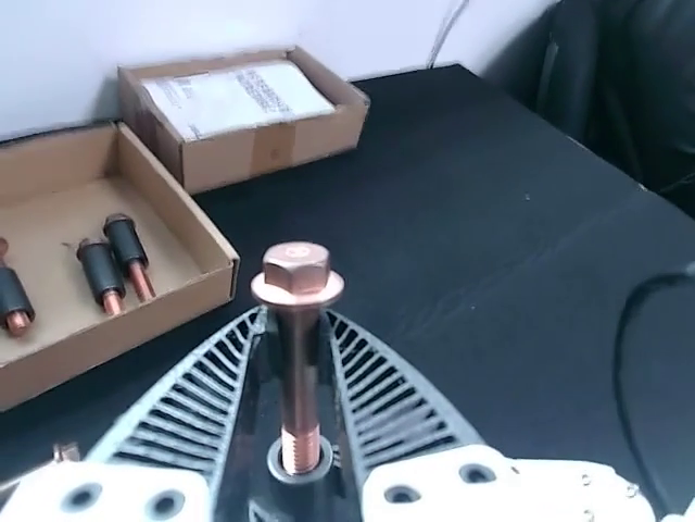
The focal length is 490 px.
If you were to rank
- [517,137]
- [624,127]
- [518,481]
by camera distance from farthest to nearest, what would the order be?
[624,127]
[517,137]
[518,481]

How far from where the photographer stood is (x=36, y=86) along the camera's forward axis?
1.230 feet

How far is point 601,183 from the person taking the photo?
23.20 inches

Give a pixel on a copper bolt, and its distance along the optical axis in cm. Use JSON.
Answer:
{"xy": [295, 360], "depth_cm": 12.9}

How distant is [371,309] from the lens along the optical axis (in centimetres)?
35.3

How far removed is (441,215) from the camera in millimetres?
458

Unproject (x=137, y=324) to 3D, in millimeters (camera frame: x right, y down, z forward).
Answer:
(-111, 39, 275)

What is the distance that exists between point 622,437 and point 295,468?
0.276 meters

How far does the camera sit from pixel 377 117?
557 mm

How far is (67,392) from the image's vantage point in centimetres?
25.4

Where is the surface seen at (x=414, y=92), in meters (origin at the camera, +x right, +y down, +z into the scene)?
(0.098, -0.205, 0.630)

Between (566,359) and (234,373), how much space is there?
1.092 ft

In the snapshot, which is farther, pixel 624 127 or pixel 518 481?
pixel 624 127

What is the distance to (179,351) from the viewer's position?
0.936 feet

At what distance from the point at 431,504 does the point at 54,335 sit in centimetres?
25.6

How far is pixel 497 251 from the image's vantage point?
1.451ft

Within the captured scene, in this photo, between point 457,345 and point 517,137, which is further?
point 517,137

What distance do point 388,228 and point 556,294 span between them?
154mm
